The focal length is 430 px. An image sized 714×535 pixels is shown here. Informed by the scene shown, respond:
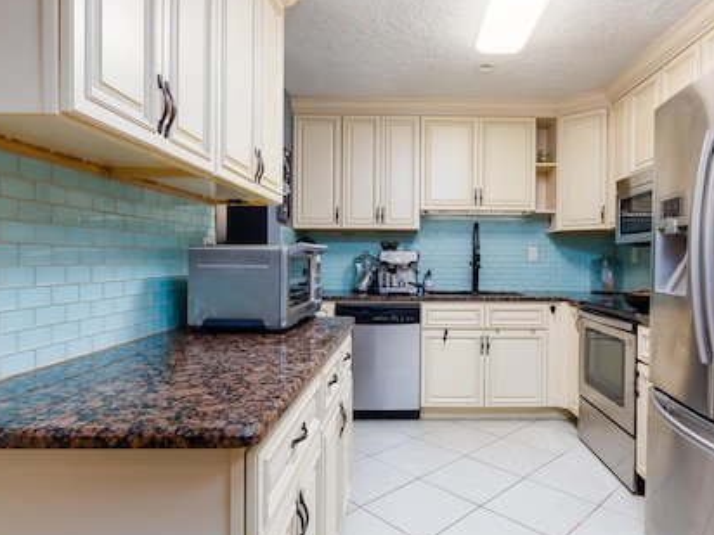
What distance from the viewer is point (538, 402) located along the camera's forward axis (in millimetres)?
2947

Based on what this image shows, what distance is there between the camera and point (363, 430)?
2876 mm

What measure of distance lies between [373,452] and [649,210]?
6.96 feet

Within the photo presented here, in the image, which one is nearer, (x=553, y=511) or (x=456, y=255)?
(x=553, y=511)

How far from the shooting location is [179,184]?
5.28 ft

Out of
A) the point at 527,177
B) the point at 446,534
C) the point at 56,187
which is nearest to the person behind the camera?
the point at 56,187

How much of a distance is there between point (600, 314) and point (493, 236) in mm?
1241

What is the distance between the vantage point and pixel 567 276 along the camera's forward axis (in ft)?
11.2

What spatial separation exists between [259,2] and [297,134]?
171cm

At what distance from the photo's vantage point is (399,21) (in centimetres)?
216

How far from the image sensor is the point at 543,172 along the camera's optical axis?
3.38 m

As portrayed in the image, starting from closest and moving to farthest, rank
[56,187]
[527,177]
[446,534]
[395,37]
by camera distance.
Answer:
[56,187] < [446,534] < [395,37] < [527,177]

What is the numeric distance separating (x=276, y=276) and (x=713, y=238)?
1.33m

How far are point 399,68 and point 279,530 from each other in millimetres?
2602

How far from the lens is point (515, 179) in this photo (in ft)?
10.4

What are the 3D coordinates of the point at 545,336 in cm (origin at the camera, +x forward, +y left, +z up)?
(294, -135, -49)

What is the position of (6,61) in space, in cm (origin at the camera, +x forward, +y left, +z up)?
(75, 56, 33)

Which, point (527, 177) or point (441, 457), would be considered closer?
point (441, 457)

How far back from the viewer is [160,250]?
1.63 metres

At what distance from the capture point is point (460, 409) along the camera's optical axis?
3061 millimetres

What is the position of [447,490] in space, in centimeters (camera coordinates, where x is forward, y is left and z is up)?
(208, -46, -109)

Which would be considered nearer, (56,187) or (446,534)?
(56,187)

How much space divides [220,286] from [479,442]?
1.94 meters
